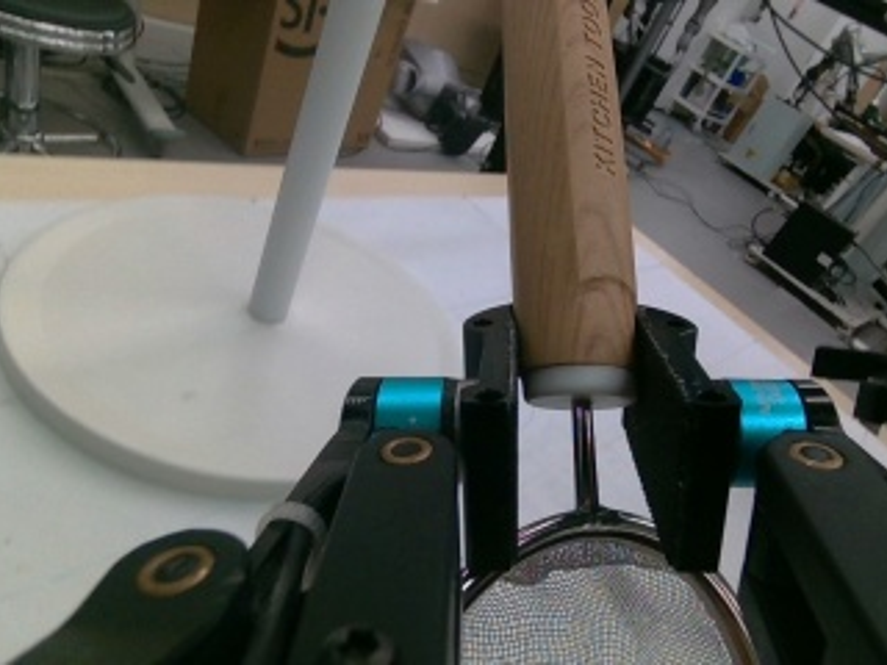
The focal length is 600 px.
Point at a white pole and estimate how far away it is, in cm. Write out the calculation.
Pixel: (306, 187)
Opposite edges: (290, 151), (332, 164)
Span in pixels = sqrt((332 - 290)**2 + (164 - 151)**2) = 44 px
Actual span ~ 1.8 cm
Distance from the camera = focal length * actual span / span in pixels = 600 * 1.8 / 44 = 24.5 cm
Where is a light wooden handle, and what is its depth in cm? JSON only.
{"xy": [575, 297], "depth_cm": 8.9}
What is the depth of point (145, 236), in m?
0.304
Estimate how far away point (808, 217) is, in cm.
314.2
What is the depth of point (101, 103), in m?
1.503
